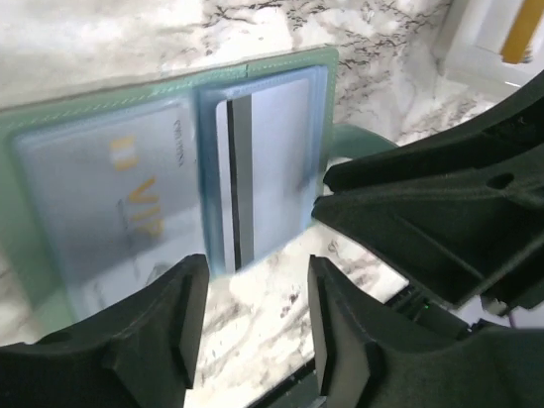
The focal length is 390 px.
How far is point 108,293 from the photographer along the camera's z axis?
0.529 feet

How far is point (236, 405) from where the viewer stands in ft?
0.93

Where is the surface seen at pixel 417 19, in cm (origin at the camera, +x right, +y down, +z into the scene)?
(8.8, -11.1, 23.4)

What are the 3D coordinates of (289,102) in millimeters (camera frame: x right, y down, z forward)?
(8, -46, 178)

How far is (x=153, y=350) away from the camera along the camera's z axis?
0.276 feet

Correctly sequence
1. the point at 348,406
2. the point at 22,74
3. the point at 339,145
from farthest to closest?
the point at 339,145, the point at 22,74, the point at 348,406

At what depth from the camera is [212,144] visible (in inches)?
6.24

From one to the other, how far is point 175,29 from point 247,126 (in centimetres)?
4.4

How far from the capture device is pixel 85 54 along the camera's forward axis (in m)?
0.12

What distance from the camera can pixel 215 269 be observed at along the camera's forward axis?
19.5 centimetres

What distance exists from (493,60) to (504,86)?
2.1cm

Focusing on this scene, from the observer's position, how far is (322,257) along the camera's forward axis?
0.457 feet

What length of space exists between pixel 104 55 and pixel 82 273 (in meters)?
0.08

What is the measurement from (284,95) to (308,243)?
112 mm

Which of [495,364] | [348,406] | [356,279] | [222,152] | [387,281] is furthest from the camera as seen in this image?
[387,281]

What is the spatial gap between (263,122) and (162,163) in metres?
0.05

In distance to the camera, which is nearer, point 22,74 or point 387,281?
point 22,74

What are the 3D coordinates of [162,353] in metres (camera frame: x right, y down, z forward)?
(-0.026, 0.035, 0.091)

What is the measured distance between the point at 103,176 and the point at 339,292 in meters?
0.09

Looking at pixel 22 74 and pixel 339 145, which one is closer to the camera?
pixel 22 74

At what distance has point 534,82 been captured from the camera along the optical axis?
0.556 feet

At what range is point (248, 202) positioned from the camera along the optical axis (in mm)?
182

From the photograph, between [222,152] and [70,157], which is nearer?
[70,157]
